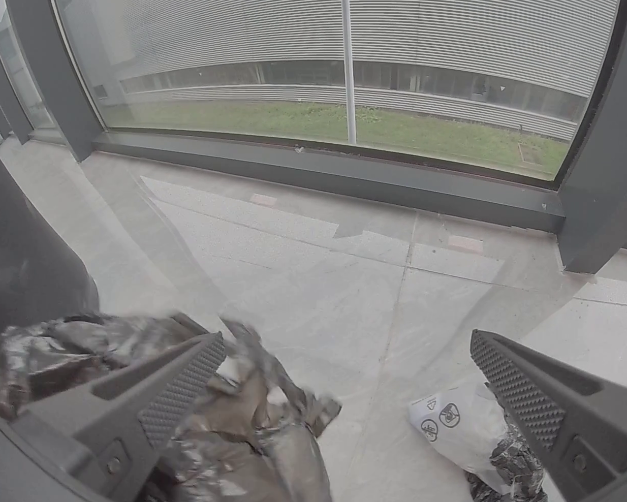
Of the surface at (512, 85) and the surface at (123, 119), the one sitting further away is the surface at (123, 119).
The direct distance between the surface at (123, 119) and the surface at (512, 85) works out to 1075 mm.
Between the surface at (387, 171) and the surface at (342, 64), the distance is 205 mm.
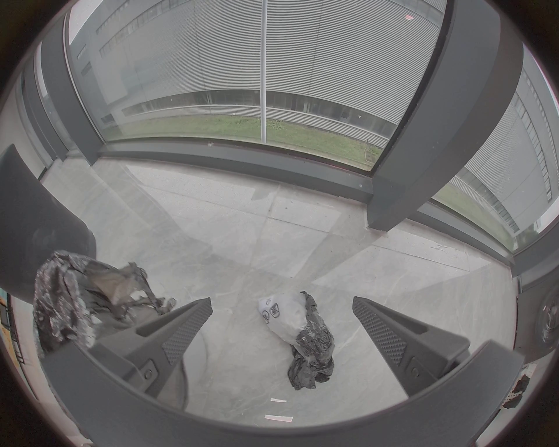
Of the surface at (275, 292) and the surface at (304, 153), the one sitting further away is the surface at (304, 153).
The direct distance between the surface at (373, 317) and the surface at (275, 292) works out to 249 mm.
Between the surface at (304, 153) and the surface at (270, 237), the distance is 260 mm.
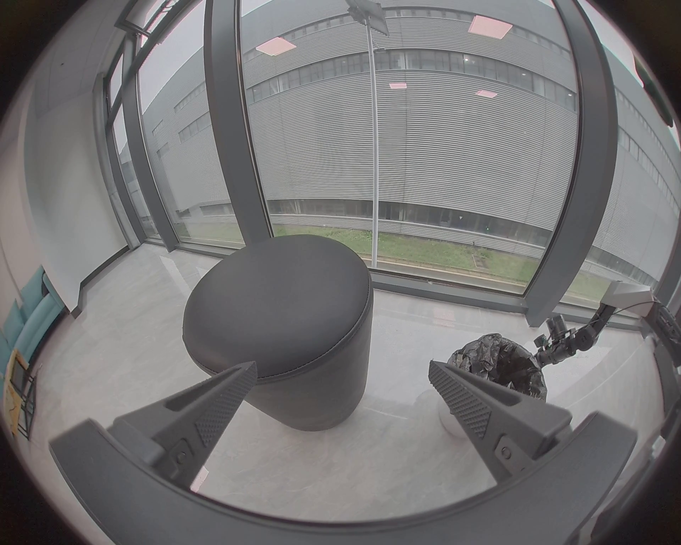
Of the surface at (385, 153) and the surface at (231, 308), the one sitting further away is the surface at (385, 153).
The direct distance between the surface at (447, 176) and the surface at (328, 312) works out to 660 mm.
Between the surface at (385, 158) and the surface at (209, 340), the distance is 732 mm.
